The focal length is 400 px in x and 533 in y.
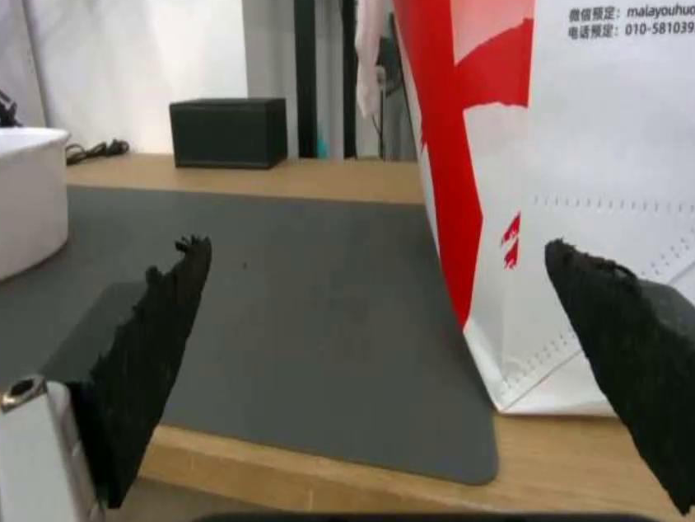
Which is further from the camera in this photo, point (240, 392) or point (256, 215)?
point (256, 215)

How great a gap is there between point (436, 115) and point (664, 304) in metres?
0.15

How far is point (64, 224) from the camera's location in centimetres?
44.6

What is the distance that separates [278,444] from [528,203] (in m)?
0.17

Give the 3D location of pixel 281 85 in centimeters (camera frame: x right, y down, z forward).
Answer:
(-16.9, -33.6, 101.7)

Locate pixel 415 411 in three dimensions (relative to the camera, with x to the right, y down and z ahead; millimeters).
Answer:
(41, 68, 243)

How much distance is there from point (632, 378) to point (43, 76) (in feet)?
4.08

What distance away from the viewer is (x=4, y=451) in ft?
0.20

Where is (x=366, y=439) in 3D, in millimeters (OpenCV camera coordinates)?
(10, 75, 226)

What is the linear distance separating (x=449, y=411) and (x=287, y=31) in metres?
0.96

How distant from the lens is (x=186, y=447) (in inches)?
9.14

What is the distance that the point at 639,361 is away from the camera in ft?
0.29

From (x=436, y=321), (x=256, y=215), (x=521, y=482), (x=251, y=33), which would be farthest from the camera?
(x=251, y=33)

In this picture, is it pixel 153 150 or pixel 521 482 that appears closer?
pixel 521 482

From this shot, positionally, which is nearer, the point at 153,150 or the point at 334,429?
the point at 334,429

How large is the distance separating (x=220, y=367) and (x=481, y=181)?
0.20m

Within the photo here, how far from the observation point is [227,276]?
398 millimetres

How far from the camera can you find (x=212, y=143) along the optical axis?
0.78 meters

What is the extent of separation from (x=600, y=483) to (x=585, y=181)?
11.3 cm

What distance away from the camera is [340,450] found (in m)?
0.22

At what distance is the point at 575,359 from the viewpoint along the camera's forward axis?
223 mm

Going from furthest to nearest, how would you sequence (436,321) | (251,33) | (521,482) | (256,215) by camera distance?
(251,33) > (256,215) > (436,321) > (521,482)

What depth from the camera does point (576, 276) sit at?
0.361 feet
